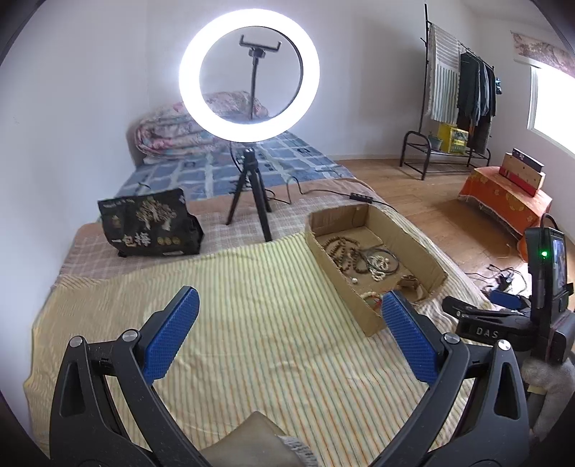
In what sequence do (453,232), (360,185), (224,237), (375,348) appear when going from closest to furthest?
(375,348) → (224,237) → (360,185) → (453,232)

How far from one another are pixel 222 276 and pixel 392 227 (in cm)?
35.1

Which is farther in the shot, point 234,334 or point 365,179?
point 365,179

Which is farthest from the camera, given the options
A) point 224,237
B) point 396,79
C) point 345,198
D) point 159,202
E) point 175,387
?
point 396,79

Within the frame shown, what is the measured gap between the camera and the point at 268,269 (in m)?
0.405

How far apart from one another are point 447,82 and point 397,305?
225.6 centimetres

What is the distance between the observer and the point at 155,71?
1026 mm

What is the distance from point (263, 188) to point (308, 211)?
0.138m

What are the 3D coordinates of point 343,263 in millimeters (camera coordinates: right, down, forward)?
(104, 70, 408)

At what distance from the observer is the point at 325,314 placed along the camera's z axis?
12.75 inches

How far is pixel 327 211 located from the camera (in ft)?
1.502

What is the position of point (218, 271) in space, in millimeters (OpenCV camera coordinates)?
(-131, 84, 398)

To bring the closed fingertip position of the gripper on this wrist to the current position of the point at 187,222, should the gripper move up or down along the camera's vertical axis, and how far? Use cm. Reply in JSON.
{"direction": "up", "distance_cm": 4.3}

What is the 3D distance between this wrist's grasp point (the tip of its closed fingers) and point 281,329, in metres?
0.210

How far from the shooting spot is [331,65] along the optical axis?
4.640ft

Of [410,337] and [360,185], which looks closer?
[410,337]

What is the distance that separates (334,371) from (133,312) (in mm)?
346

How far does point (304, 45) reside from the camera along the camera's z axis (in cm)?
30.2

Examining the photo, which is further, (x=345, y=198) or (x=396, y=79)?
(x=396, y=79)

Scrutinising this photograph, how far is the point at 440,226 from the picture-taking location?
1.085 m

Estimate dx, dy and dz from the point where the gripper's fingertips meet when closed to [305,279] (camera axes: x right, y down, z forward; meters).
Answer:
(0.031, 0.059, 0.253)

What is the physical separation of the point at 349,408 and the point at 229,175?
0.825 meters

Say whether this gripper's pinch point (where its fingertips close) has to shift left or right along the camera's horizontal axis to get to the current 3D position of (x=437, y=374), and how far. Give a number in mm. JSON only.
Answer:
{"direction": "right", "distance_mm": 50}

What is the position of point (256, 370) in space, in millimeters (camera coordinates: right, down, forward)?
(-43, 192, 250)

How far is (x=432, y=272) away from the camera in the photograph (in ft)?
1.081

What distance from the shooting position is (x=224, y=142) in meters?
1.122

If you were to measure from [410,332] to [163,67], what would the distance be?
1732 mm
